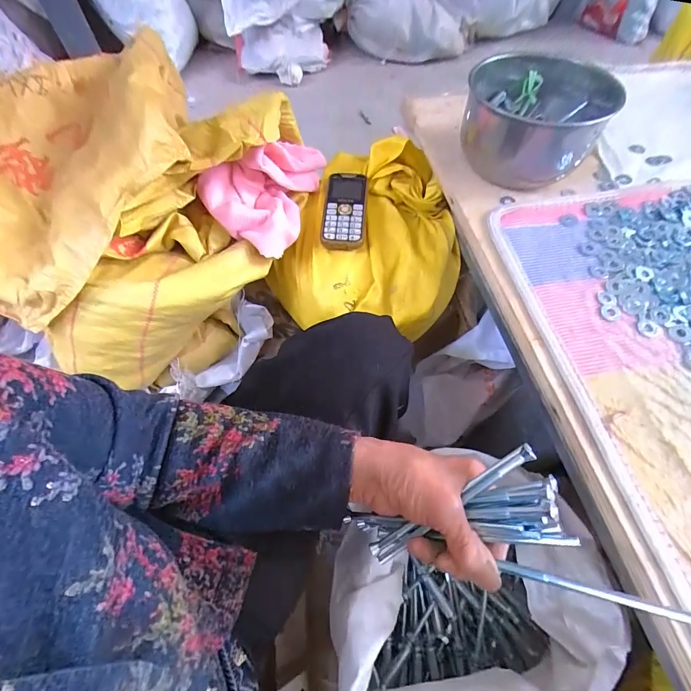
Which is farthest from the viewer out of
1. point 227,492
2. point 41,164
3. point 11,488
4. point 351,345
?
point 41,164

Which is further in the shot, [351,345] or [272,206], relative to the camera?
[272,206]

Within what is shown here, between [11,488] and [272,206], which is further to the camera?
[272,206]

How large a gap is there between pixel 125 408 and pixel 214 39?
56.12 inches

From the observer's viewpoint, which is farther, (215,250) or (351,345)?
(215,250)

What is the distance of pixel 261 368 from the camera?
1.196ft

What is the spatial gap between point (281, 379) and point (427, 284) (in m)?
0.246

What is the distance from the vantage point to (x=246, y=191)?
0.483m

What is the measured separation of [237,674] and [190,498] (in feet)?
0.461

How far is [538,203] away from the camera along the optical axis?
44.8 cm

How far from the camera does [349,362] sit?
357 mm

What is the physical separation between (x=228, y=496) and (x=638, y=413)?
349mm

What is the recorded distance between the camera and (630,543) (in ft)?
0.889

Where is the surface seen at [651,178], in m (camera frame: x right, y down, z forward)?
(0.402, -0.220, 0.481)

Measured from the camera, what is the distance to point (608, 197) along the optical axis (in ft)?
1.500

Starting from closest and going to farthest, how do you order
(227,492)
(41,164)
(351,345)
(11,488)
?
(11,488) < (227,492) < (351,345) < (41,164)

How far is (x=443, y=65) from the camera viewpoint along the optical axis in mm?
2138

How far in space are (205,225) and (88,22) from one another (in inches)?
51.10

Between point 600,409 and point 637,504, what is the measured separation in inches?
2.88

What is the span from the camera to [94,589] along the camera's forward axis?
181mm

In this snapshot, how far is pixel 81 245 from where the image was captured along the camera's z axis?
370mm

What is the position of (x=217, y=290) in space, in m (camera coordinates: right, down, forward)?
(-0.152, -0.066, 0.434)

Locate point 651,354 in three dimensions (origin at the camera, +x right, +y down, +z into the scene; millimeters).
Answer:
(282, 8, 336)
